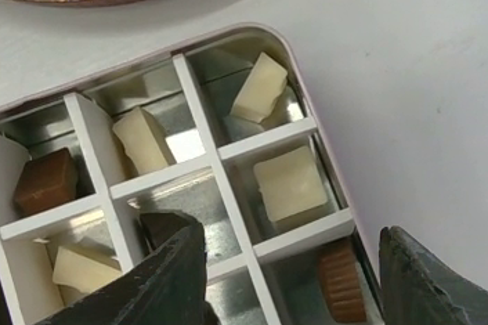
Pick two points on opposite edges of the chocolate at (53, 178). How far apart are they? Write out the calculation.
True size ≈ 2.6 cm
Endpoints: (14, 193), (76, 171)
Apparent size = sqrt((76 - 14)^2 + (193 - 171)^2) = 66 px
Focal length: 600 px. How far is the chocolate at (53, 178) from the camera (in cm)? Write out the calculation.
Distance = focal length * true size / apparent size = 600 * 2.6 / 66 = 23.6 cm
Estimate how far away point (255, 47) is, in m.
0.26
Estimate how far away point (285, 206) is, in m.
0.26
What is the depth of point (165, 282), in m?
0.10
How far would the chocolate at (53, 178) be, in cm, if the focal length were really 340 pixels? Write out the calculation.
Distance = focal length * true size / apparent size = 340 * 2.6 / 66 = 13.4 cm
